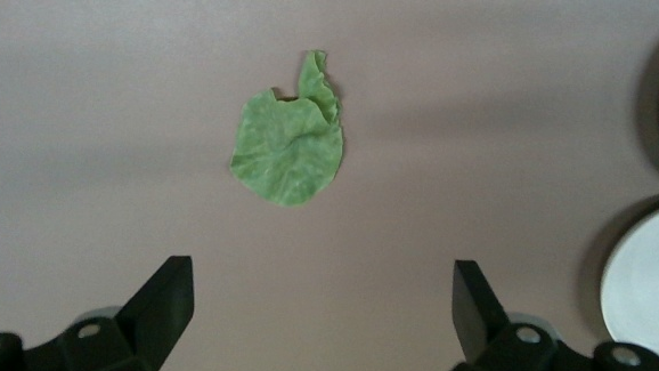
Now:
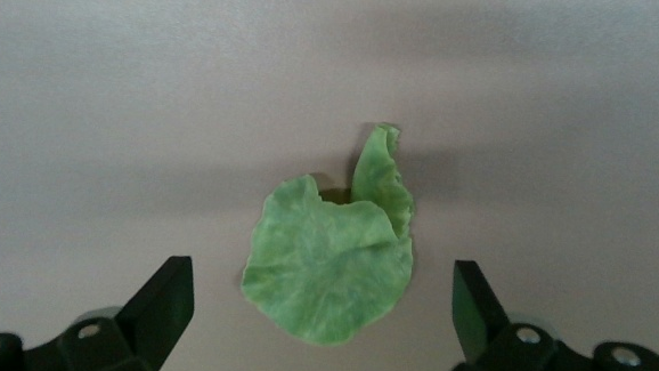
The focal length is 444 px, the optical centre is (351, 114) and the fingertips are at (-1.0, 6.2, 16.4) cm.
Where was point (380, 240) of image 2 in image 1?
[316, 126]
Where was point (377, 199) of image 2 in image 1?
[312, 97]
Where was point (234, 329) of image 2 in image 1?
[227, 199]
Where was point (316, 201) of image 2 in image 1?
[274, 104]
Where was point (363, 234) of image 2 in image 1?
[305, 122]
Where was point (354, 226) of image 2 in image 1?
[298, 116]
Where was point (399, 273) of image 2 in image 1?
[333, 151]
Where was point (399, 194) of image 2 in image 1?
[326, 94]
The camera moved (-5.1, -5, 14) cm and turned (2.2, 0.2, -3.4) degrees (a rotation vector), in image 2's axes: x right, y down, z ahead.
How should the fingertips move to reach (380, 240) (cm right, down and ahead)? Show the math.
Match in image 1: (316, 126)
Lens distortion: small
Corrected for the turn = (316, 126) rotated by (-2.2, -0.2, 3.4) degrees = (313, 141)
Shift in y = 141 − 240 = -99 px
Pixels from centre = 141 − 114 = 27 px
Depth = (focal length × move down − pixels from centre × move ahead) ÷ shift = (444 × (-5) − 27 × 14) ÷ (-99) = (-2220 − 378) ÷ (-99) = -2598 ÷ (-99) = 26.2 cm
Right of the camera = (x − centre x) × depth ÷ focal length = (380 − 351) × 26.2 ÷ 444 = 1.7 cm
Down from the camera = (y − centre y) × depth ÷ focal length = (240 − 114) × 26.2 ÷ 444 = 7.4 cm
Offset = (right, down, depth) − fingertips = (1.7, 7.4, 26.2) − (-1.0, 6.2, 16.4) = (2.7, 1.2, 9.8) cm
If I closed now, would that point be between the fingertips? no
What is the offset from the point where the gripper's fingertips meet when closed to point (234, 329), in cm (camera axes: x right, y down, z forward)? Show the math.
Match in image 1: (227, 199)
Lens distortion: small
Corrected for the turn = (227, 199) rotated by (-2.2, -0.2, 3.4) degrees = (219, 209)
Shift in y = 209 − 329 = -120 px
Pixels from centre = 209 − 114 = 95 px
Depth = (focal length × move down − pixels from centre × move ahead) ÷ shift = (444 × (-5) − 95 × 14) ÷ (-120) = (-2220 − 1330) ÷ (-120) = -3550 ÷ (-120) = 29.6 cm
Right of the camera ≈ -7.9 cm
Down from the camera ≈ 14.5 cm
Offset = (right, down, depth) − fingertips = (-7.9, 14.5, 29.6) − (-1.0, 6.2, 16.4) = (-6.9, 8.3, 13.2) cm
If I closed now, would that point be between the fingertips? no
